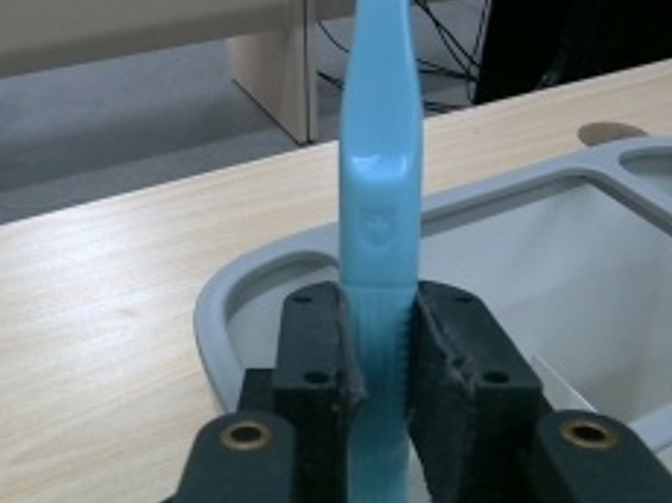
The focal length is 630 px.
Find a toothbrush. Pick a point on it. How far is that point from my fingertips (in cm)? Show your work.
Where the fingertips would meet: at (385, 326), depth ≈ 11.2 cm
Toothbrush: at (381, 112), depth ≈ 9.5 cm
Forward = object depth − fingertip depth = 9.5 − 11.2 = -1.7 cm
Right of the fingertips ≈ -0.2 cm
Down from the fingertips ≈ -3.3 cm
Distance = √(forward² + right² + down²) = √((-1.7)² + (-0.2)² + (-3.3)²) = 3.7 cm
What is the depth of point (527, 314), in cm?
19.2
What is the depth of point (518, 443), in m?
0.07
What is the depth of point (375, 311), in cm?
10.1
